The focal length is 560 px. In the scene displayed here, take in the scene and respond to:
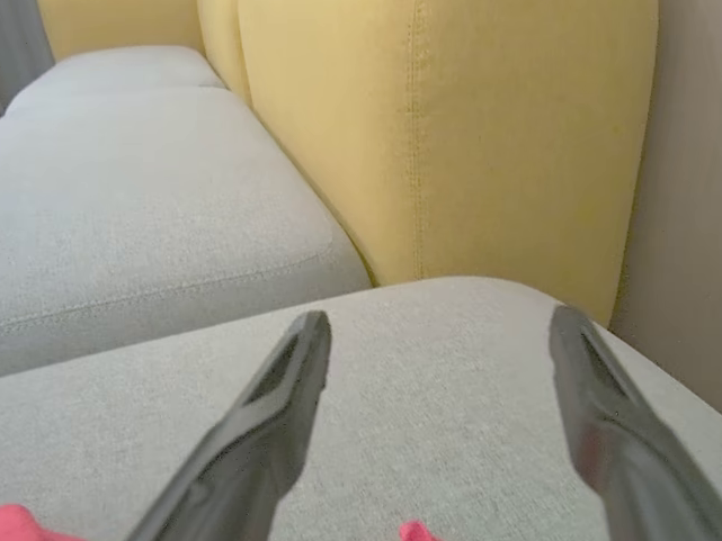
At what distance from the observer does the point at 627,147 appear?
587 millimetres

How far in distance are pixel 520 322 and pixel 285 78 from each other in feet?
2.323

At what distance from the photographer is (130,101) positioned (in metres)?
1.261

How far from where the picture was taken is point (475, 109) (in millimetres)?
515

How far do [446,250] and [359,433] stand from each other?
12.47 inches

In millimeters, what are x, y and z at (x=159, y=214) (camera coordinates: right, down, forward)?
(-221, -62, 651)

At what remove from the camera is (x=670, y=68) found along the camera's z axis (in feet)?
1.891

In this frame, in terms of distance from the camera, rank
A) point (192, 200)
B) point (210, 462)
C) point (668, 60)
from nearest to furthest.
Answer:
point (210, 462), point (668, 60), point (192, 200)

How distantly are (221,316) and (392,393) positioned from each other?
285 millimetres

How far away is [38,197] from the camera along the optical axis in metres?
0.714

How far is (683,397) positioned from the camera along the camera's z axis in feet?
1.058

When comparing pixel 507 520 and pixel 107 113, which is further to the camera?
pixel 107 113

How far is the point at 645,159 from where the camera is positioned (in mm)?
631

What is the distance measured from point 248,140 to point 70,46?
191.7 centimetres

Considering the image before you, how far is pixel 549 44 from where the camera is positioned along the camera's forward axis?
50.6cm

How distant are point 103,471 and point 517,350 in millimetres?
244

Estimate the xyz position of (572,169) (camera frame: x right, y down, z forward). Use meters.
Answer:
(0.225, -0.108, 0.573)

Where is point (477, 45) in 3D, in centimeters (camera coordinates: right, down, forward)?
(10.3, -20.1, 49.1)

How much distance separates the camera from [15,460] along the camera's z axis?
0.298 metres

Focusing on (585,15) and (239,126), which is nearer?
(585,15)

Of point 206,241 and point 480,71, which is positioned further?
point 206,241

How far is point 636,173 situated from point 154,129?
0.788m

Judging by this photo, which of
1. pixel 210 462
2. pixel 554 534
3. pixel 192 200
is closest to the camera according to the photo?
pixel 210 462
